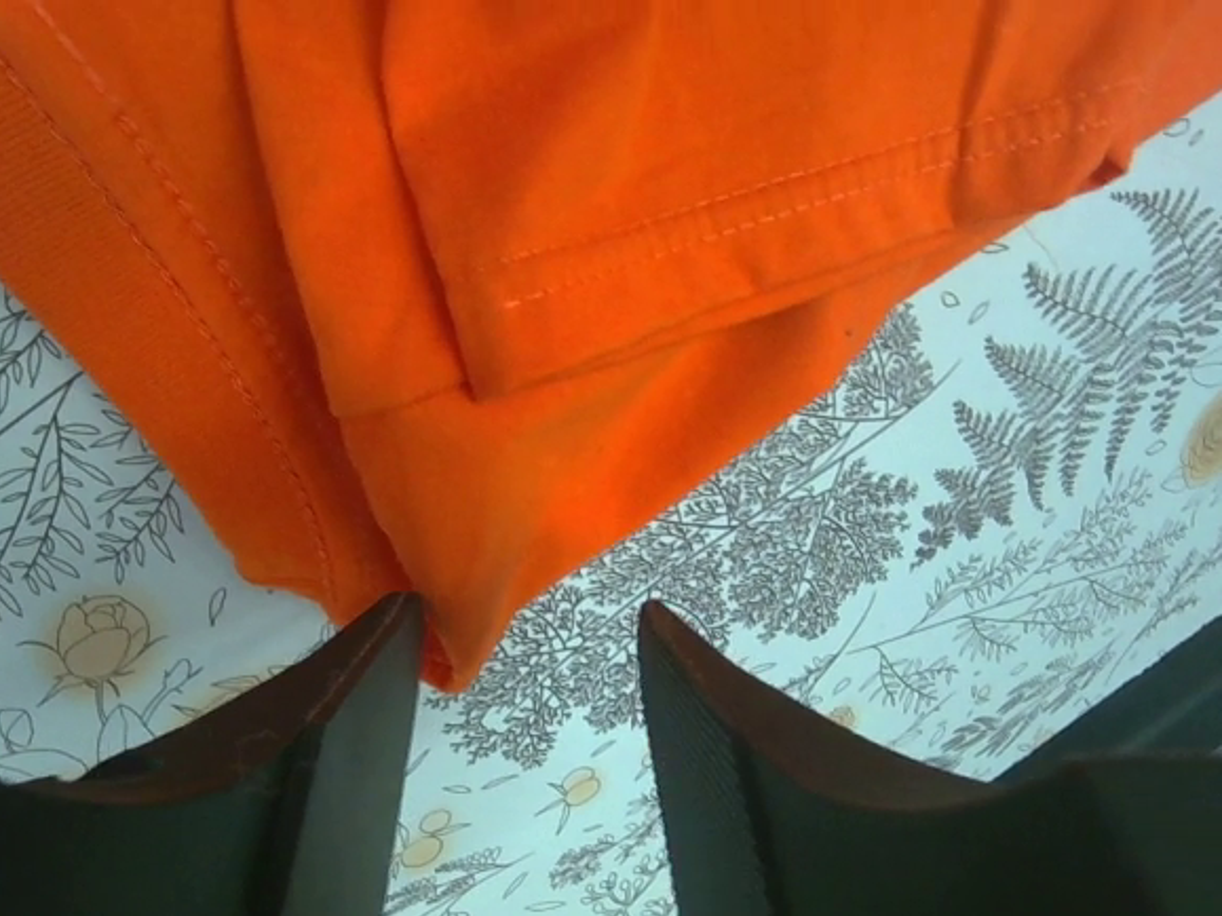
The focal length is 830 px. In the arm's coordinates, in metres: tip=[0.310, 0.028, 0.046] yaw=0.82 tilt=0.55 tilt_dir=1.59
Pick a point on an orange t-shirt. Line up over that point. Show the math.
Orange t-shirt: pixel (442, 283)
Spot straight below the gripper: (512, 600)
Gap right in the picture ~ -0.009 m
Gap up in the picture ~ 0.058 m
Picture right, in the arm's axes = (cos(yaw), sin(yaw)) = (cos(0.82), sin(0.82)) = (0.682, 0.731)
Picture up, in the arm's axes = (-sin(yaw), cos(yaw)) = (-0.731, 0.682)
Move = gap right * picture right + gap up * picture up = -0.009 * (0.682, 0.731) + 0.058 * (-0.731, 0.682) = (-0.049, 0.033) m
New position = tip + move = (0.310, 0.028) + (-0.049, 0.033) = (0.261, 0.061) m
Length of the move = sqrt((-0.049)**2 + 0.033**2) = 0.059 m
Already lined up (within 0.02 m)? 0.059 >= 0.02, so no
